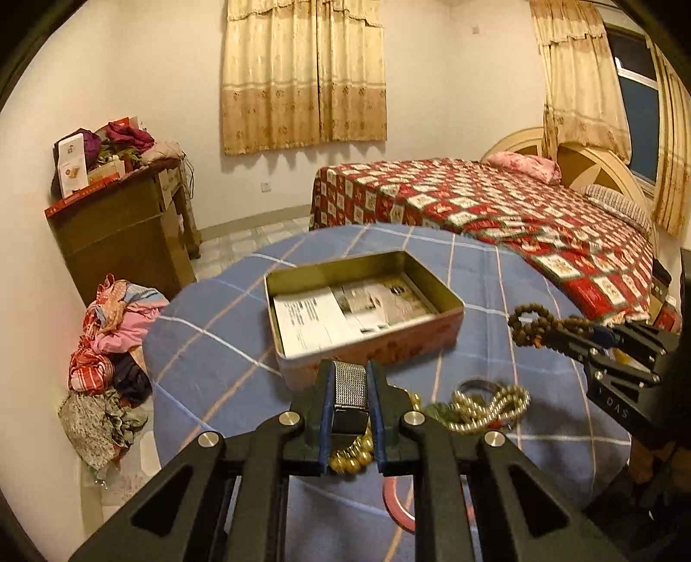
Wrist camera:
Q1. Which is farther away in this picture, the surface at (267, 320) or the surface at (369, 385)? Format: JSON
A1. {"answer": "surface at (267, 320)"}

Q2. Need depth of the surface at (164, 403) from the camera. [millimeters] Format: JSON
A2. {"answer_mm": 206}

Q3. Please compute the straight-line distance between the surface at (538, 424) and the surface at (267, 320). [millimeters] Format: JSON
A3. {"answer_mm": 327}

